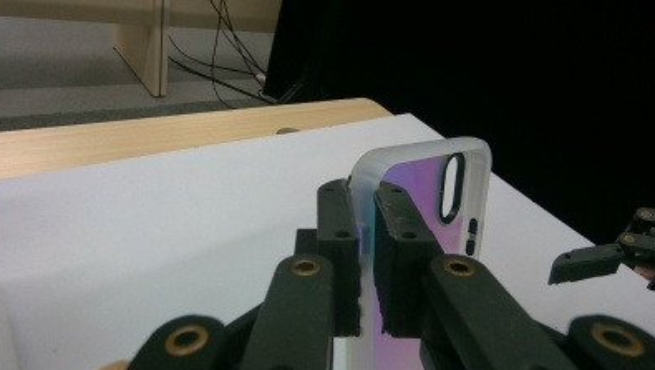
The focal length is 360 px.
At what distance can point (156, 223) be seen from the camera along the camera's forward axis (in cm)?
29.6

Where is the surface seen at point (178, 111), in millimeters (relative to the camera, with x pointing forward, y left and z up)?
(1624, 673, 330)

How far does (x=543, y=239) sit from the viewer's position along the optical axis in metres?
0.444

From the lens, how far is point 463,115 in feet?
3.731

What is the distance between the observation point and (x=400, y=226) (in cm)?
8.4

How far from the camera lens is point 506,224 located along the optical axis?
0.448m

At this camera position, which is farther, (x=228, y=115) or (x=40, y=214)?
(x=228, y=115)

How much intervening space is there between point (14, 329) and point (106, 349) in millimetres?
51

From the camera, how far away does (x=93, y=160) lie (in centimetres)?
35.8

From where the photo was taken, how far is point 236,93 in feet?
6.175

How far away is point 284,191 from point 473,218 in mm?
230

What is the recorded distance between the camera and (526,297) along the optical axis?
0.359 metres

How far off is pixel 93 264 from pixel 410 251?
0.255 m

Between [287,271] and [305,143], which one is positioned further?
[305,143]

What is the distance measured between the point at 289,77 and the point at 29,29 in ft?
4.540

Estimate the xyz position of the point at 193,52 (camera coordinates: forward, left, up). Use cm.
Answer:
(203.6, 75.9, 75.2)

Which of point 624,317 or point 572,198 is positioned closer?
point 624,317

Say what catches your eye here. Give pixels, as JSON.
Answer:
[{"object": "case", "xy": [443, 204]}]
